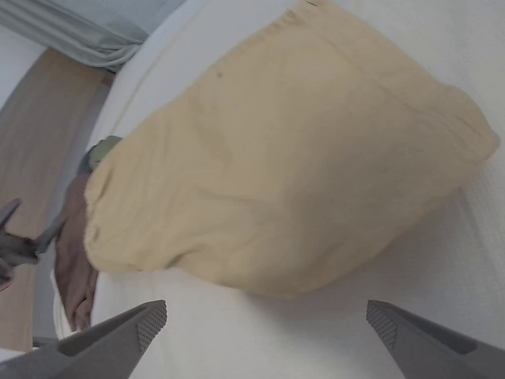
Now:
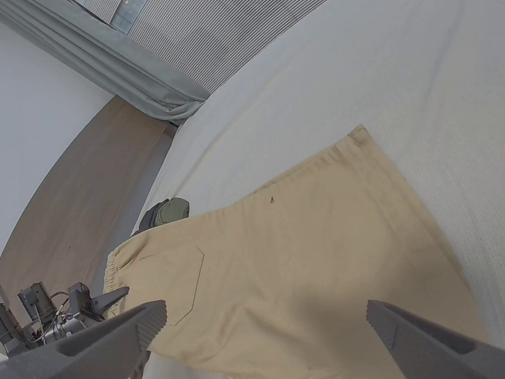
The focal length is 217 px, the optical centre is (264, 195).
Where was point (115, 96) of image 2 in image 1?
[48, 48]
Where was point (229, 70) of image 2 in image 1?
[170, 10]
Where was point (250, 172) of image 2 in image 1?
[177, 89]
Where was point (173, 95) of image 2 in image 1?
[109, 39]
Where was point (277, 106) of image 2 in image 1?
[209, 27]
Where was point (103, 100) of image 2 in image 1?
[35, 54]
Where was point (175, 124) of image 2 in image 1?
[112, 71]
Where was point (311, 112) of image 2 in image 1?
[239, 23]
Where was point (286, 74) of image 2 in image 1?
[222, 0]
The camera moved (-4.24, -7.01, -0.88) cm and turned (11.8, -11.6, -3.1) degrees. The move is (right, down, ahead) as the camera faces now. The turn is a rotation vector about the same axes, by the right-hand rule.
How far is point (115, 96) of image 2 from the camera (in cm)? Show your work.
Same point in image 1: (48, 48)
Lens distortion: too large to triangulate
Estimated depth: about 110.6 cm
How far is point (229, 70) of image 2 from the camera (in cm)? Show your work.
Same point in image 1: (170, 10)
Lens distortion: too large to triangulate
Estimated depth: about 120.1 cm
